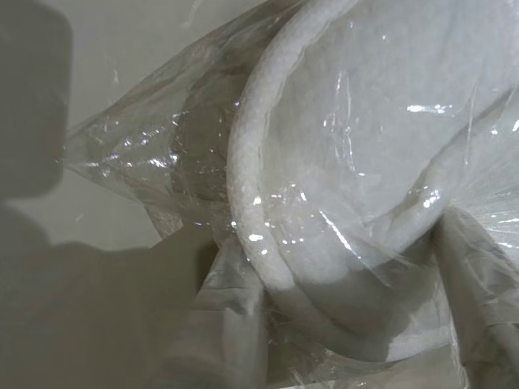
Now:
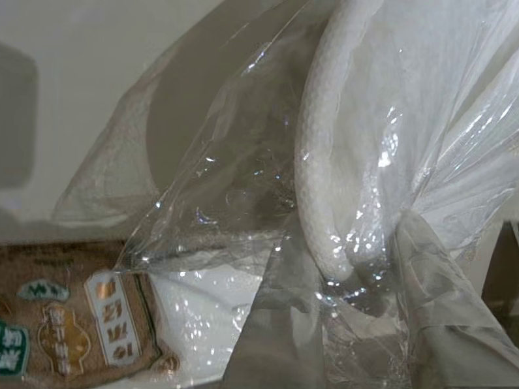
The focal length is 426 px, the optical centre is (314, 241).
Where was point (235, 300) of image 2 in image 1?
hidden
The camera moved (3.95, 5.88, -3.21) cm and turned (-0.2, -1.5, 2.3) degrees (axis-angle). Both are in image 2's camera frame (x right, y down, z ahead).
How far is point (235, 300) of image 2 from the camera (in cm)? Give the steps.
In image 1: hidden, so can't triangulate
Depth ≈ 39.3 cm
